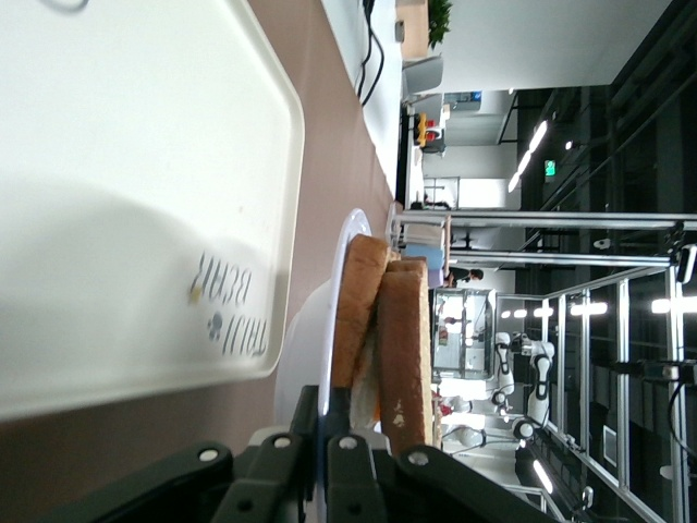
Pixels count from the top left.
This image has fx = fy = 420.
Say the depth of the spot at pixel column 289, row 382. 17.0 centimeters
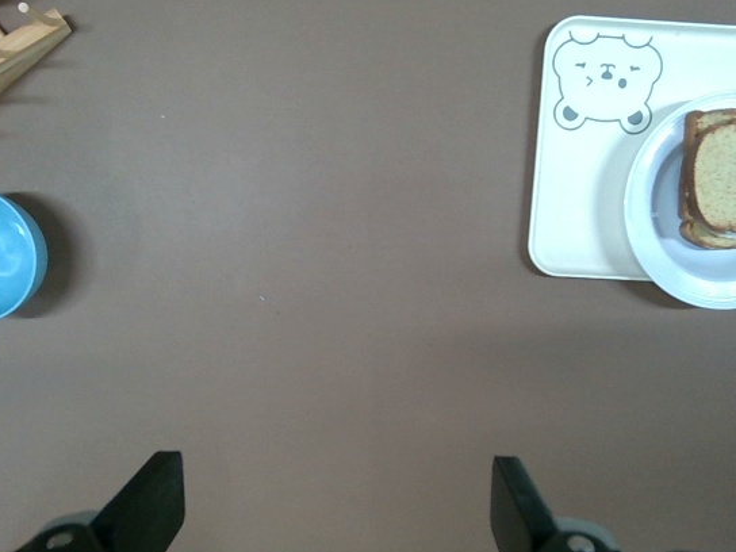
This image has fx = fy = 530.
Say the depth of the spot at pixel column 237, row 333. 57.4 centimeters
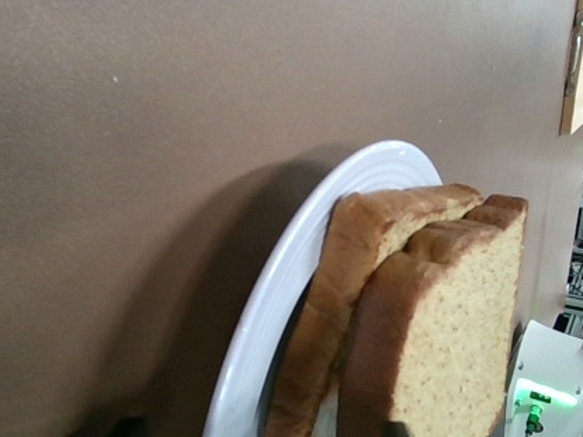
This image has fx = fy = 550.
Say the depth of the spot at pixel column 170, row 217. 16.2 centimeters
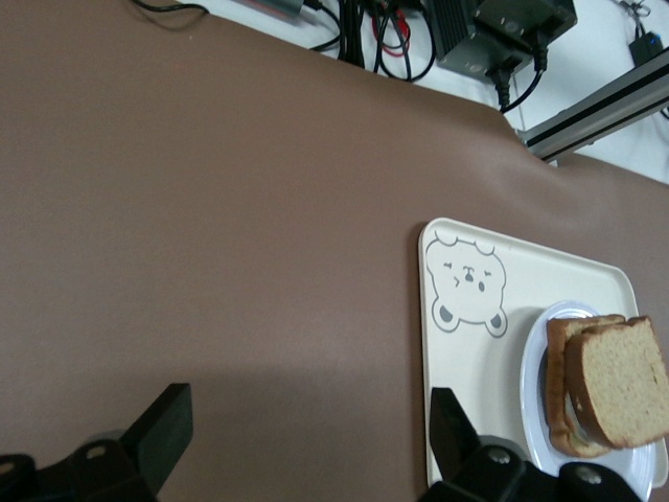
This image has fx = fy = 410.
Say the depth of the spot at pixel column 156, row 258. 27.5 centimeters
